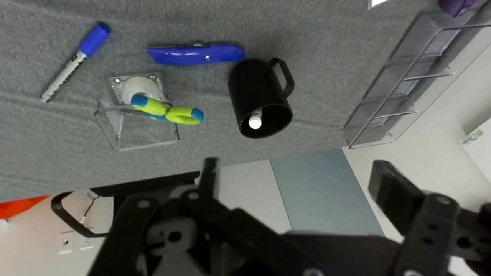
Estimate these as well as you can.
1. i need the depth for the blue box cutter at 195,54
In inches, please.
Maybe 16.0 in.
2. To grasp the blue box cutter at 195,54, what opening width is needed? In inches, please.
My estimate is 1.2 in.
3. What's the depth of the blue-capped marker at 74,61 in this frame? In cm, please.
Estimated at 37.2 cm.
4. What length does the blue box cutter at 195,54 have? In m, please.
Estimated 0.136 m.
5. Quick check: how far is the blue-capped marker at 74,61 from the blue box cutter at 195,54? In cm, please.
Close to 15.8 cm.
